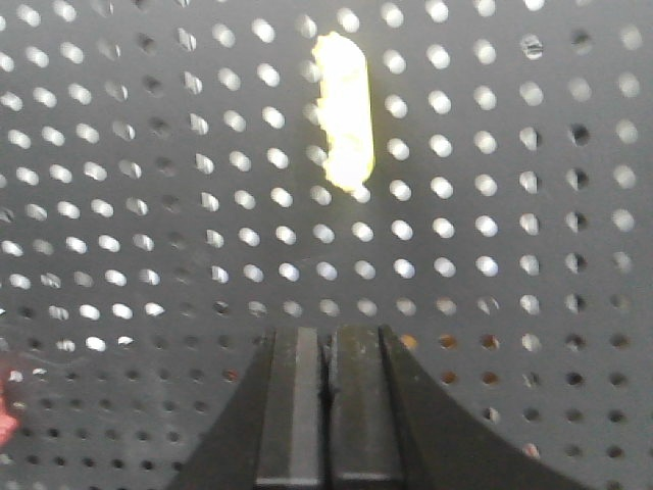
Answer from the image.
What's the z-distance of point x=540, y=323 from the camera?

0.198 metres

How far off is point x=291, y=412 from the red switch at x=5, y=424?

0.231 metres

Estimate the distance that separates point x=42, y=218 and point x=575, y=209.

0.219 metres

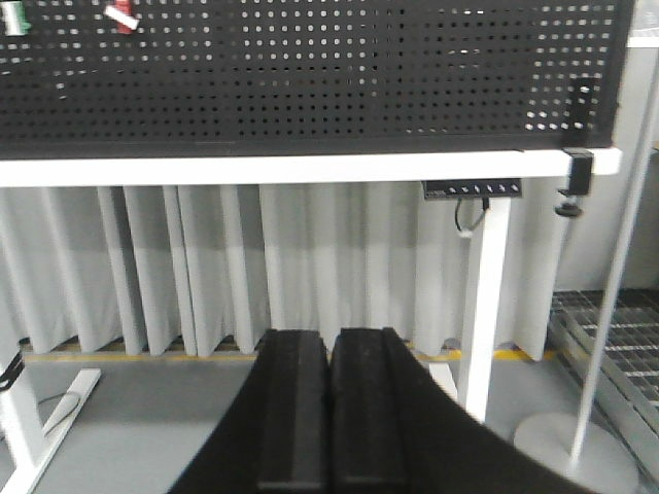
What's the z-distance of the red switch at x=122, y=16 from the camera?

0.615 metres

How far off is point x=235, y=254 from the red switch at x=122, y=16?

0.948 metres

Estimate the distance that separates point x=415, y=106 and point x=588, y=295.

1.337 metres

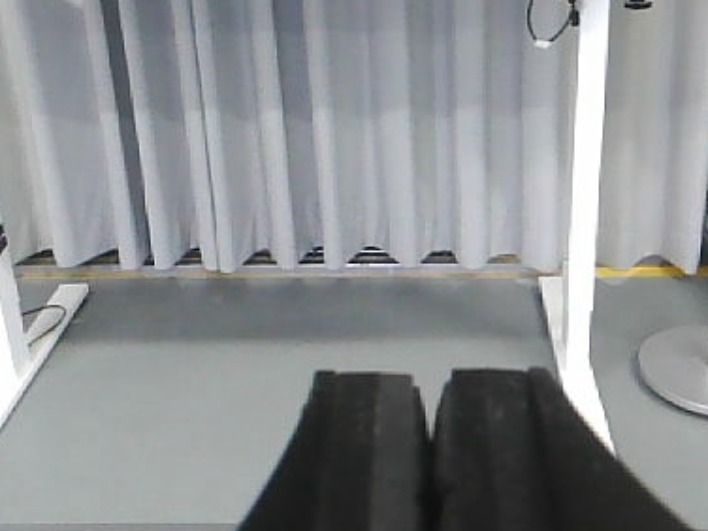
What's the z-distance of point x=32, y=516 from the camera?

1.515 metres

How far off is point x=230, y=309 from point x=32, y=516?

0.641 metres

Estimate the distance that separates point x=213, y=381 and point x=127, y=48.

0.702 metres

